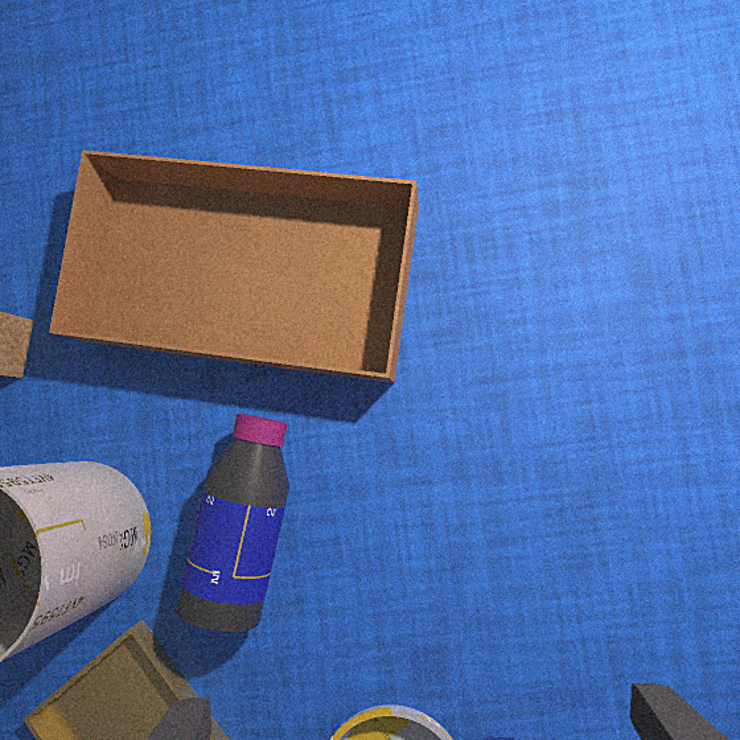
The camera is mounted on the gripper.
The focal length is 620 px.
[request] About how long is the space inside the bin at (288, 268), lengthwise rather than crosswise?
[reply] 20 cm
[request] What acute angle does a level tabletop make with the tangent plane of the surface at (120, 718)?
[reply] 0 deg
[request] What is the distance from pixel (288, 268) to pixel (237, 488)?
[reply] 14 cm
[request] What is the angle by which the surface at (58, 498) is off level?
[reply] 90 deg
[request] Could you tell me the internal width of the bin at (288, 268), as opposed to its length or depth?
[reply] 11 cm
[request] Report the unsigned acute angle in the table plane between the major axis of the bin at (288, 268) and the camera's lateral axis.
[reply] 8 deg
